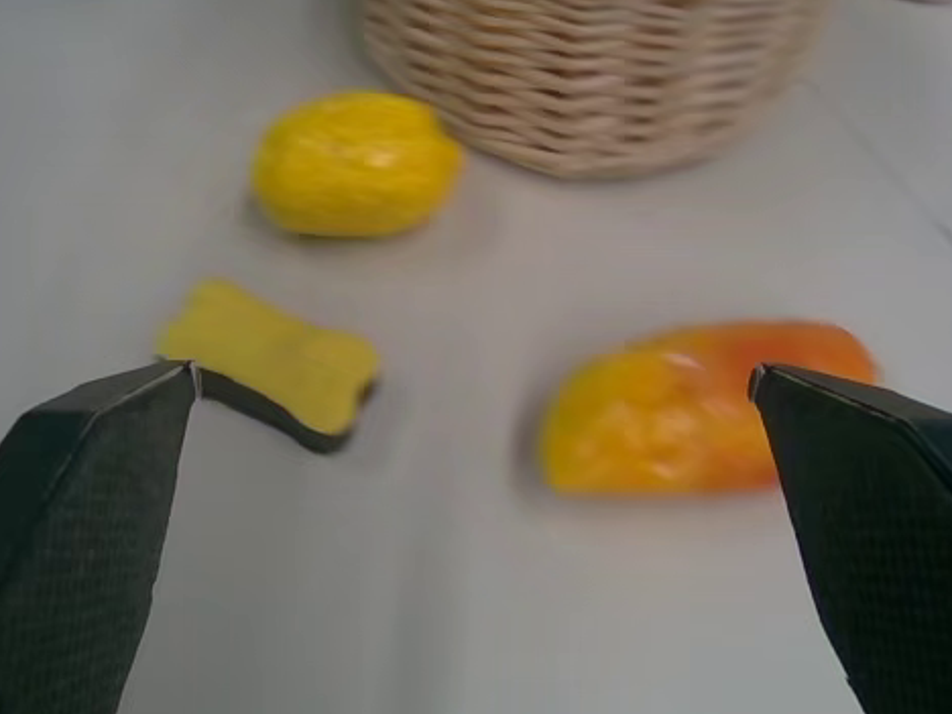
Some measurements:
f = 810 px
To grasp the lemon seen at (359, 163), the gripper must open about 0.050 m.
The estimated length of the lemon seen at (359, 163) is 0.072 m.
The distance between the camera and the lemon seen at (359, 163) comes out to 0.274 m.
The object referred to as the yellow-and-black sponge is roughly 0.067 m long.
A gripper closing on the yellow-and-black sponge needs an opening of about 0.034 m.
